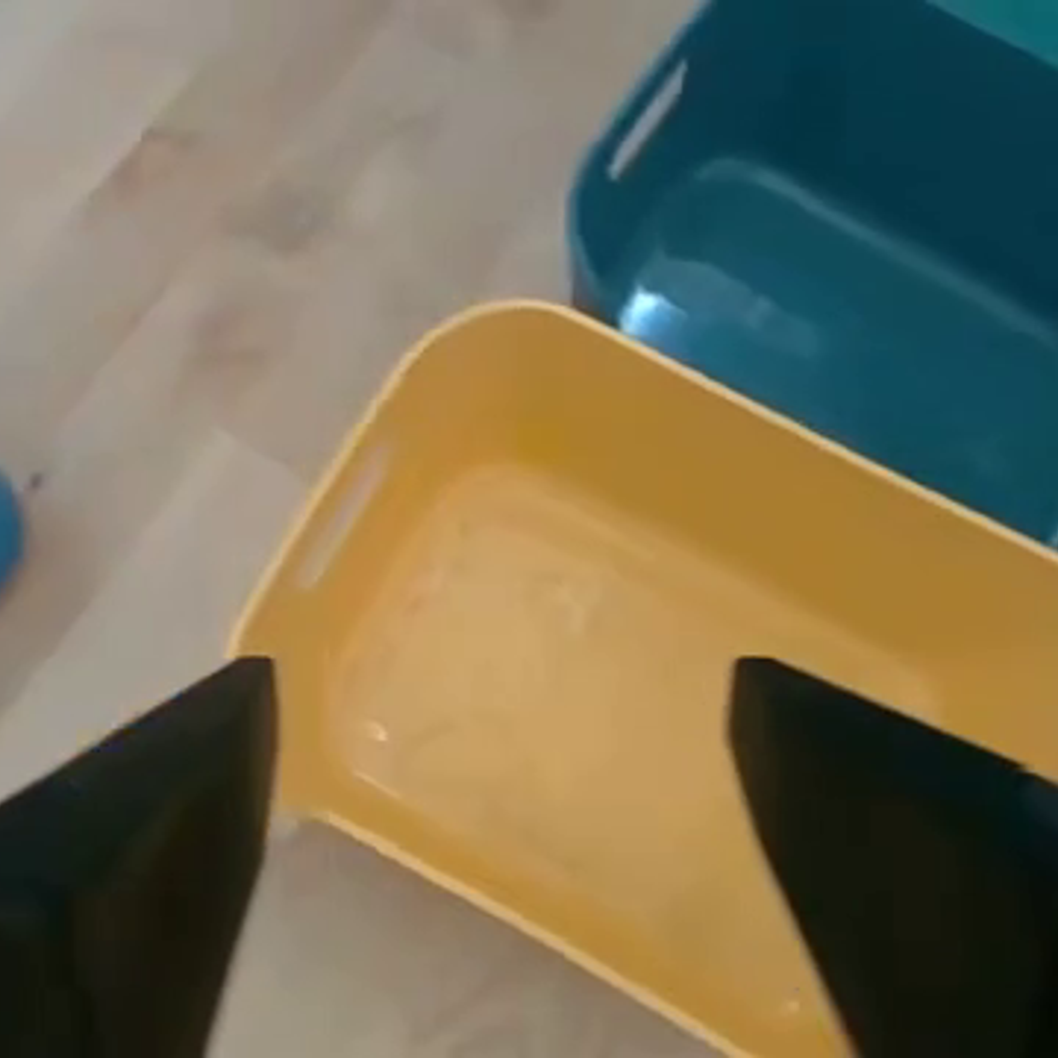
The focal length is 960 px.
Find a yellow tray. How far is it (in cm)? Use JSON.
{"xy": [583, 530], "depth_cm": 31.1}
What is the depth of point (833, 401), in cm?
32.5
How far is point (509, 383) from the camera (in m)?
0.268
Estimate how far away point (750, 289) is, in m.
0.337
